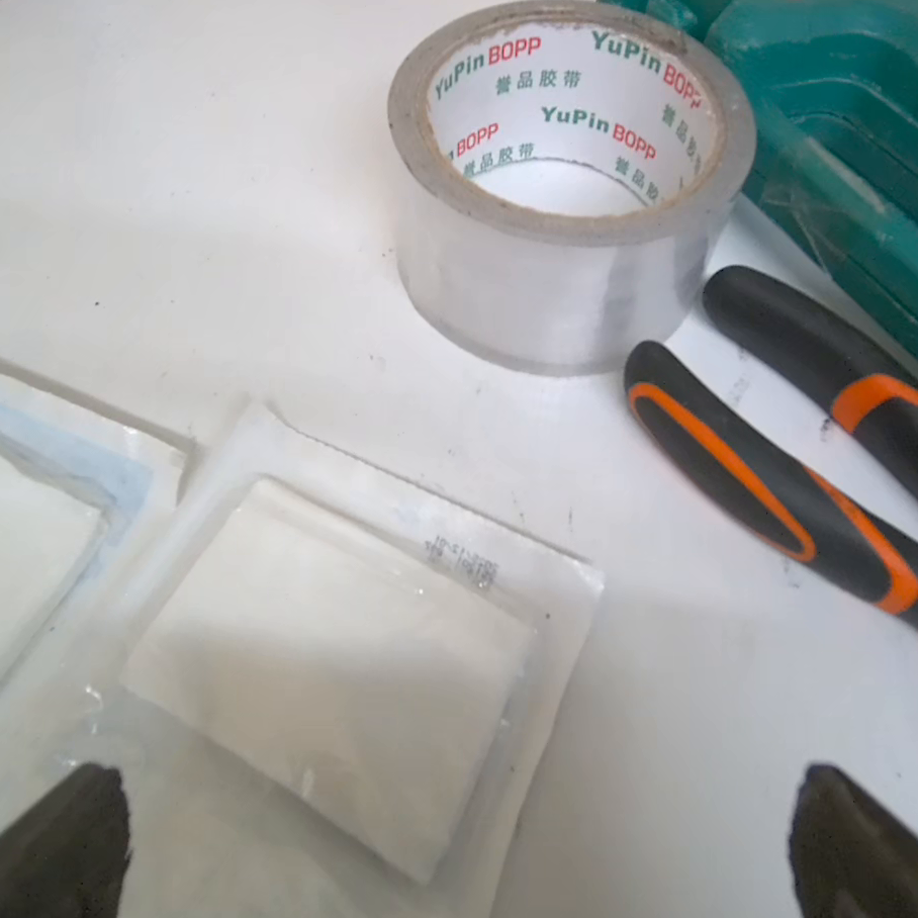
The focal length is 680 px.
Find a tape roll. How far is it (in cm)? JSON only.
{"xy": [567, 120], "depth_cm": 22.0}
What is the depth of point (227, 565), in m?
0.157
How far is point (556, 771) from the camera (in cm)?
13.8
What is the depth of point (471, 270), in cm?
16.7
